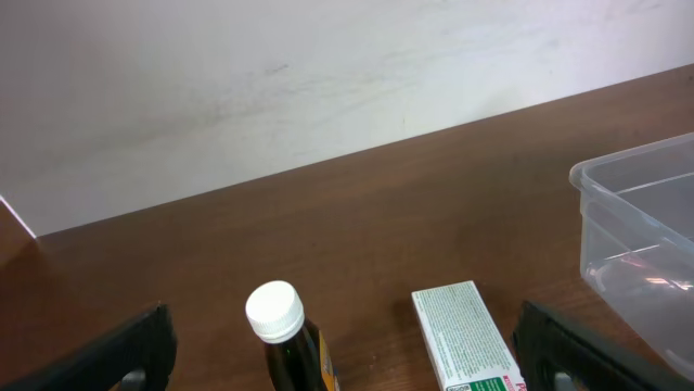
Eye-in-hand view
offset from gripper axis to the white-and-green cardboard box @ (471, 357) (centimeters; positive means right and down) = (+8.2, +12.6)
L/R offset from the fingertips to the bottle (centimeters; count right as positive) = -2.5
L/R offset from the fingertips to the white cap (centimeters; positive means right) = -3.6
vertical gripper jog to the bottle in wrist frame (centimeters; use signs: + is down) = +9.0
